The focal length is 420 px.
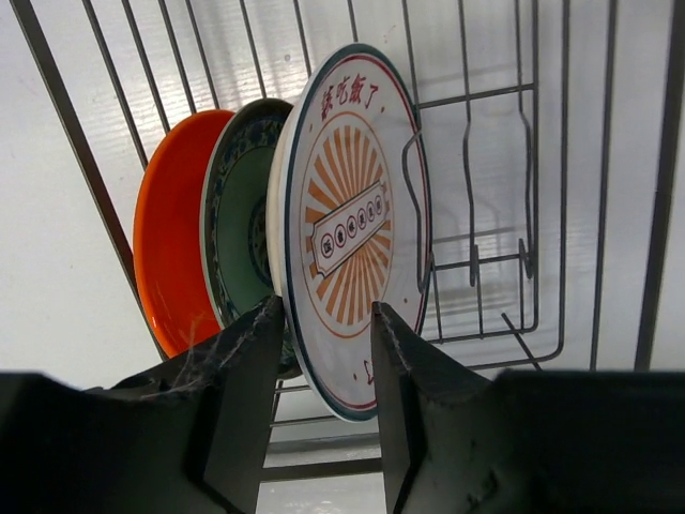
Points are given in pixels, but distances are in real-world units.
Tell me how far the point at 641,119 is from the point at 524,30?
9.8cm

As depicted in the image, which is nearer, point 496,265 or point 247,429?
point 247,429

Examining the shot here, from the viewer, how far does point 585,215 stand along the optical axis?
0.298 metres

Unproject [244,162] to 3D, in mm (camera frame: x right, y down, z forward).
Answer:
(-46, -47, 198)

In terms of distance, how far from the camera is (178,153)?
0.189 metres

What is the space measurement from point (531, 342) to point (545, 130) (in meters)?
0.168

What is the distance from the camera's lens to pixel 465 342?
0.343m

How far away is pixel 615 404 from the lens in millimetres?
33

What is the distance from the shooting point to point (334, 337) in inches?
7.56

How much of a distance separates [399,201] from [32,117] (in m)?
0.258

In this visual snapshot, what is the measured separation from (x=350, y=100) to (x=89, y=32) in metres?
0.191

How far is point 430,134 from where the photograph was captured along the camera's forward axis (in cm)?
27.9

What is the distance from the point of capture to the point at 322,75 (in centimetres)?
16.7

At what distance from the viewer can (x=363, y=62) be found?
0.643ft

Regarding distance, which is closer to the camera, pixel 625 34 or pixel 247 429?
pixel 247 429

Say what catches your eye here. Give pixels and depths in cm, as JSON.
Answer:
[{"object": "rack", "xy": [605, 161], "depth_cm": 28.3}]

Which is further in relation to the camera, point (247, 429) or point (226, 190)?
point (226, 190)

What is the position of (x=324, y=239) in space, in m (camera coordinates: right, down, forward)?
(-0.008, -0.010, 0.188)
